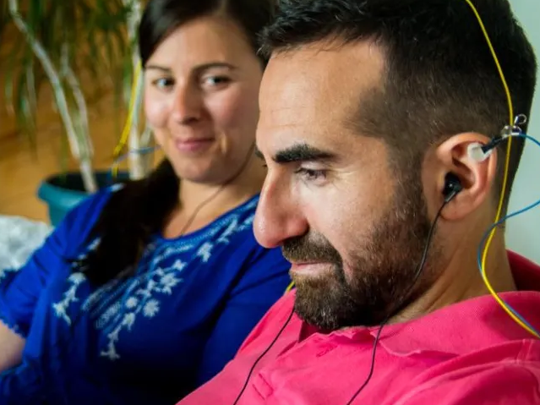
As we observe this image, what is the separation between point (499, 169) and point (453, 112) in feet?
0.22

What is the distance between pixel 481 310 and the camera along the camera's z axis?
85cm

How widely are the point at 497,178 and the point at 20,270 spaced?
0.95 m

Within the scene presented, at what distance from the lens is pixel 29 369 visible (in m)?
1.46

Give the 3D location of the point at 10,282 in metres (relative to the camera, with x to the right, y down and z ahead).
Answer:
(-0.43, 0.13, 1.60)

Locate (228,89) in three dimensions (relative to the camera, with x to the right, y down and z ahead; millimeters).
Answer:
(-62, -169, 1460)

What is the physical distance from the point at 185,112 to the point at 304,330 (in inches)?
21.0

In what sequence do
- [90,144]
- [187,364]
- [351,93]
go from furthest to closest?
[90,144]
[187,364]
[351,93]

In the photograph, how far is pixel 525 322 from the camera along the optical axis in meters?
0.85

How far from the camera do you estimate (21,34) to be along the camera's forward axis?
248 cm

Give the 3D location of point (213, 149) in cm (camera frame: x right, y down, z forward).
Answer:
(-8, -8, 145)

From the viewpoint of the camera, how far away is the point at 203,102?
4.81 feet

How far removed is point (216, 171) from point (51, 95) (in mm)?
1307

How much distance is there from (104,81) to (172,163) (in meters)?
1.19

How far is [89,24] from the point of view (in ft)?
7.51

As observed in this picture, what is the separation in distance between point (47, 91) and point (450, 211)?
1942 mm

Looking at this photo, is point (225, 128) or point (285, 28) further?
point (225, 128)

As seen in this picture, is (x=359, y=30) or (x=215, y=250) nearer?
(x=359, y=30)

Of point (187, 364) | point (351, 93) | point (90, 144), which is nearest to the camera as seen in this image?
point (351, 93)

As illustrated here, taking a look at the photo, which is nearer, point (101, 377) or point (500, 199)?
point (500, 199)

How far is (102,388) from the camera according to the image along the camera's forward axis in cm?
139

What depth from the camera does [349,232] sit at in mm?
891

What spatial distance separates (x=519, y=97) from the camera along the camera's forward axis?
2.99 feet
